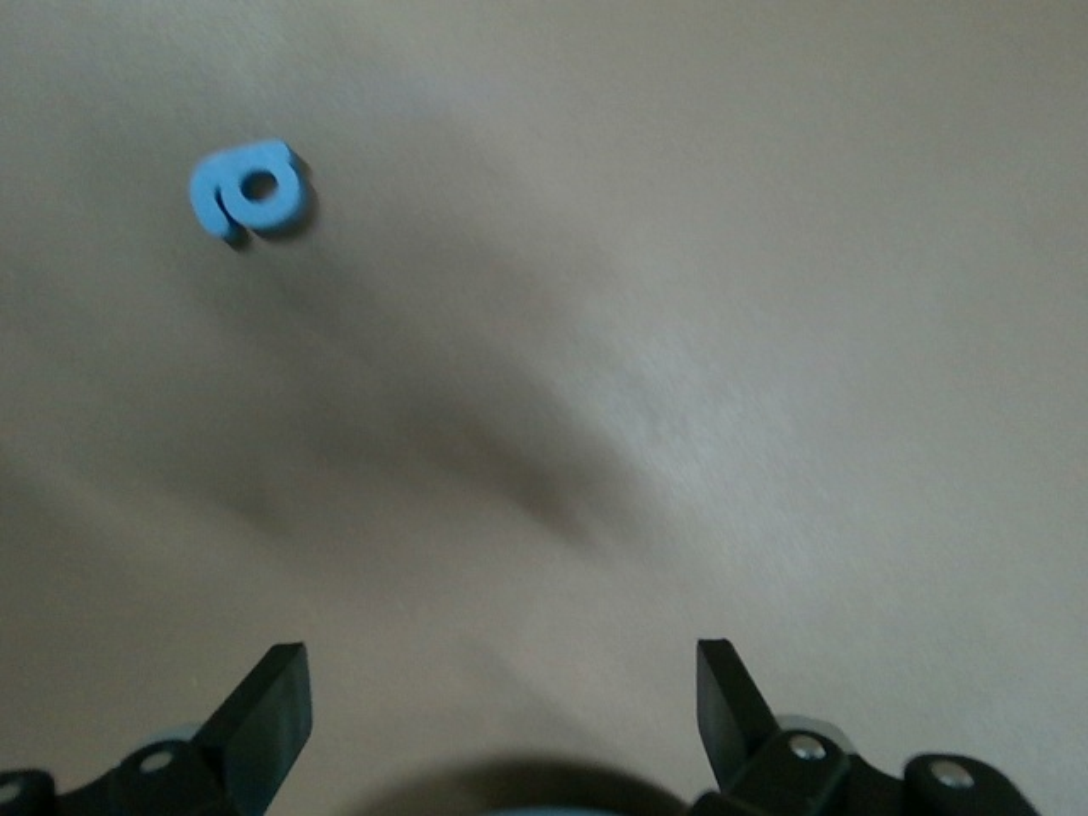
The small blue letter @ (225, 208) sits 20.1 cm from the camera.
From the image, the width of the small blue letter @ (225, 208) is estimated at 3.4 cm.
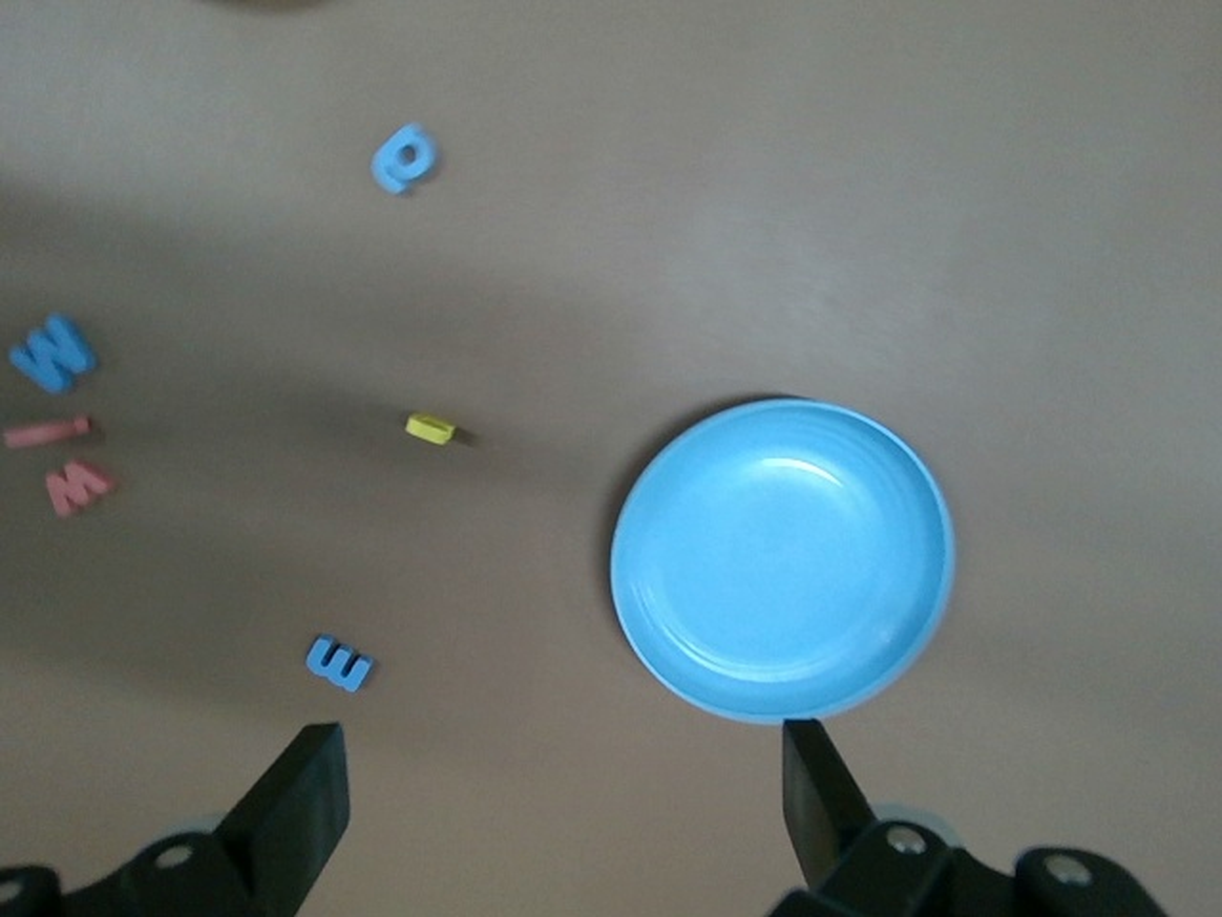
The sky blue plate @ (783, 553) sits 44.4 cm from the camera.
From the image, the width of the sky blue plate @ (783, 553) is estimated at 19.7 cm.
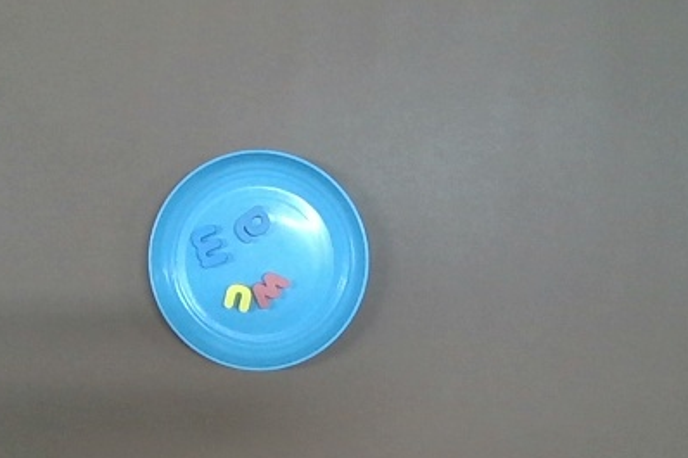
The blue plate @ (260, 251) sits 61.4 cm from the camera.
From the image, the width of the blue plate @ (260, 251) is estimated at 19.5 cm.
